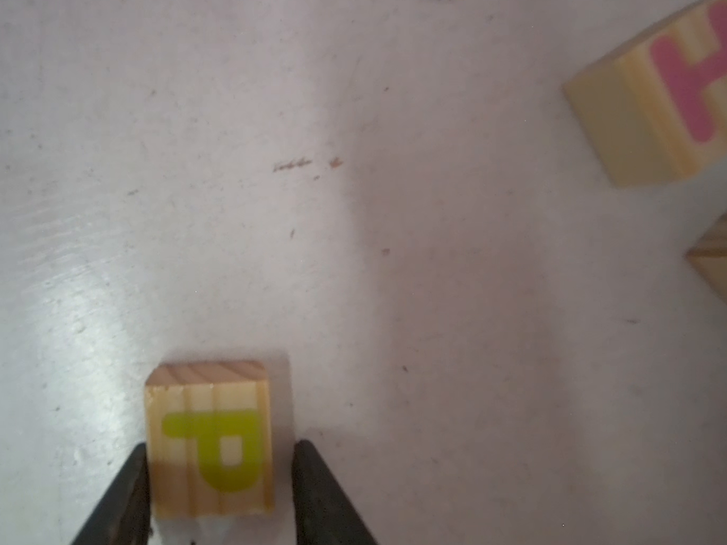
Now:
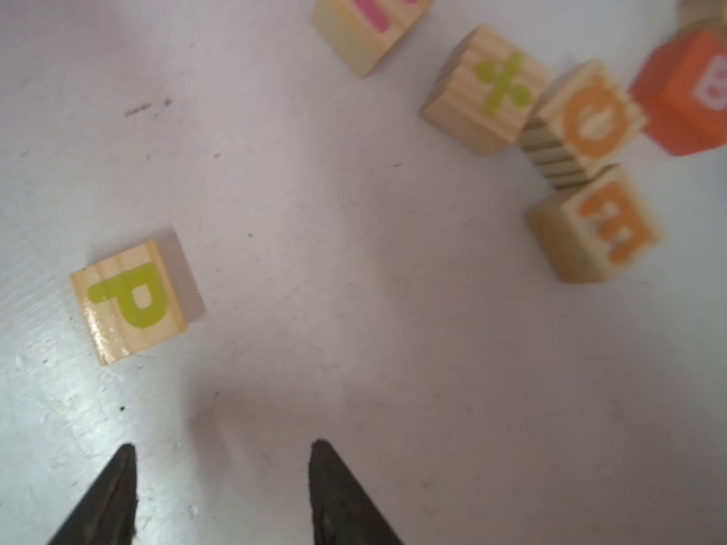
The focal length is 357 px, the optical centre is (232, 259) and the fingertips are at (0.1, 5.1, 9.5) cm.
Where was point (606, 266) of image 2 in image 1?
out of view
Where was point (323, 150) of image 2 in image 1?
[534, 277]
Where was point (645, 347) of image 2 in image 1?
out of view
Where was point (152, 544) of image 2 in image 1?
out of view
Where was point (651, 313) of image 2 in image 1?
out of view
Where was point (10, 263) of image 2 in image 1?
[89, 329]
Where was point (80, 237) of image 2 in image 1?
[183, 318]
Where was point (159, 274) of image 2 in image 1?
[262, 426]
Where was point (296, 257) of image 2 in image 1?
[459, 413]
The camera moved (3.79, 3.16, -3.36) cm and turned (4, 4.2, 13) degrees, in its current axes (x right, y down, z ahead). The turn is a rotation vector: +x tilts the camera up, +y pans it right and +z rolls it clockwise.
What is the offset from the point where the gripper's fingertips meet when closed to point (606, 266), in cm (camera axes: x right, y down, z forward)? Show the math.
Same point in image 1: out of view, so can't triangulate
Estimated depth ~ 12.4 cm
Right of the camera = (x - centre x) * depth / focal length = (606 - 232) * 12.4 / 357 = 13.0 cm
Down from the camera = (y - centre y) * depth / focal length = (266 - 259) * 12.4 / 357 = 0.2 cm
Offset = (right, down, depth) - fingertips = (13.0, 0.2, 12.4) - (0.1, 5.1, 9.5) = (12.9, -4.9, 2.9) cm
Would closing now pinch that exact spot? no
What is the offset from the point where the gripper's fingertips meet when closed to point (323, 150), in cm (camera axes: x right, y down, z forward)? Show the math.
Same point in image 1: (534, 277)
Lens distortion: small
Without the rotation = (534, 277) rotated by (-4, -4.2, -13) degrees = (491, 238)
Disparity in x = 491 - 323 = 168 px
Pixels from centre = 491 - 232 = 259 px
Depth = (focal length * move right - pixels from centre * move ahead) / disparity = (357 * 3.79 - 259 * (-3.36)) / 168 = (1353.03 - (-870.24)) / 168 = 2223.27 / 168 = 13.2 cm
Right of the camera ~ 3.3 cm
Down from the camera ~ -3.7 cm
Offset = (right, down, depth) - fingertips = (3.3, -3.7, 13.2) - (0.1, 5.1, 9.5) = (3.2, -8.8, 3.7) cm
Would closing now pinch that exact spot? no
